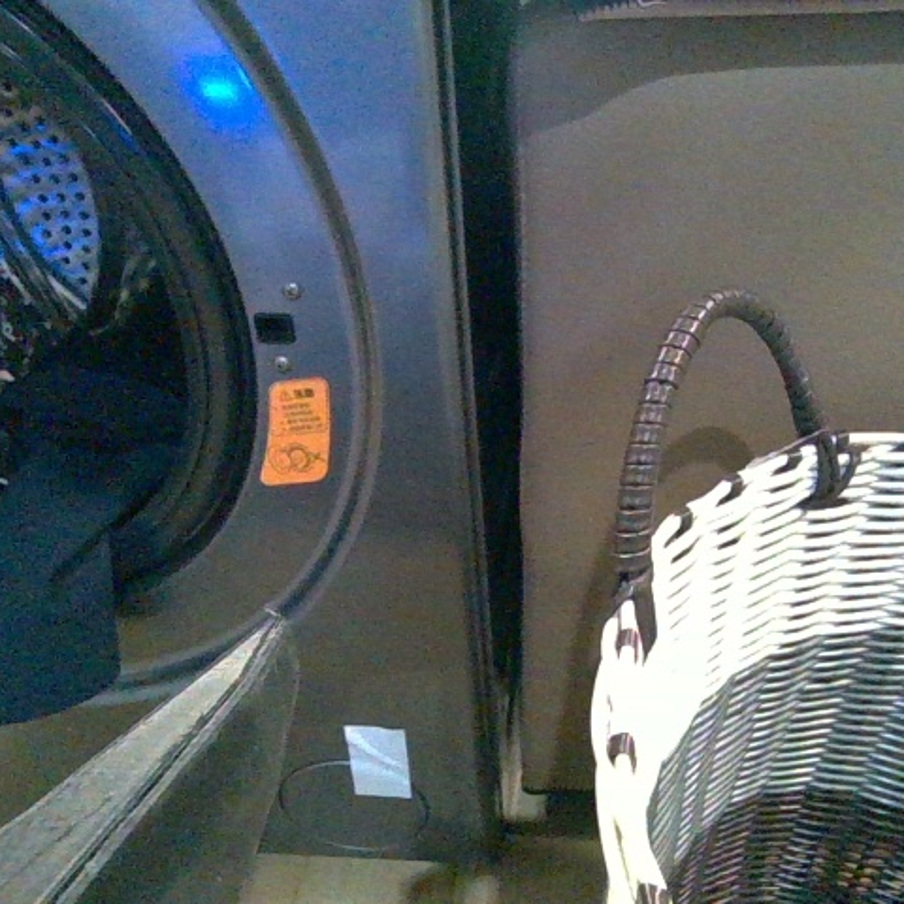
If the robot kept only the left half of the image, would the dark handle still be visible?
no
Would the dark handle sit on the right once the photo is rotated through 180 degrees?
no
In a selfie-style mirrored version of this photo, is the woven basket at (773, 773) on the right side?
no
